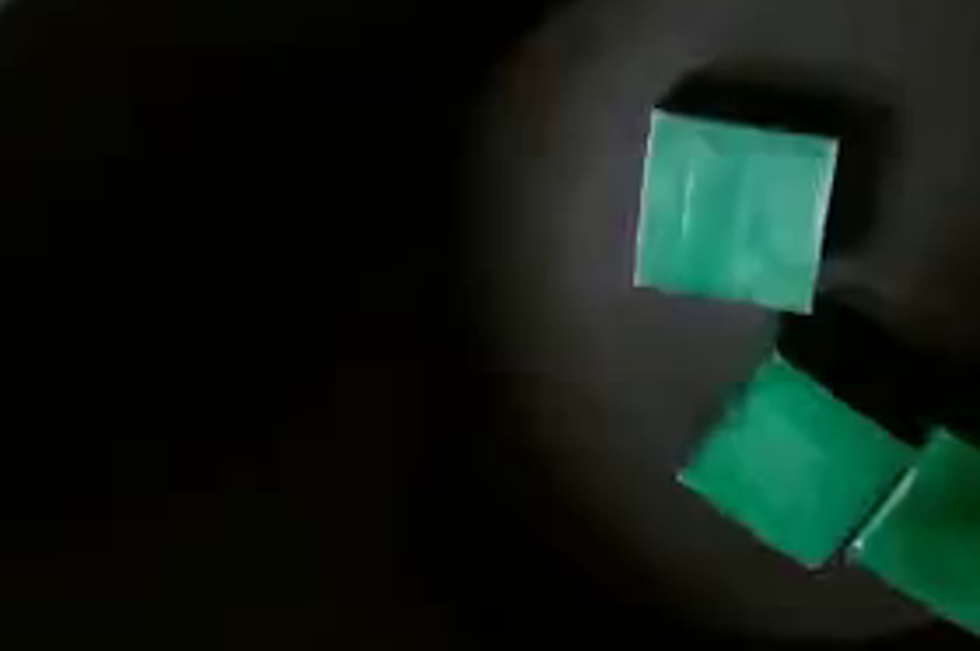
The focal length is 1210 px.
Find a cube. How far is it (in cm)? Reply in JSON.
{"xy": [729, 190], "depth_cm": 14.7}
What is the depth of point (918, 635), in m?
0.185
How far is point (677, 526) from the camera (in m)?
0.187
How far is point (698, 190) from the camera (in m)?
0.148
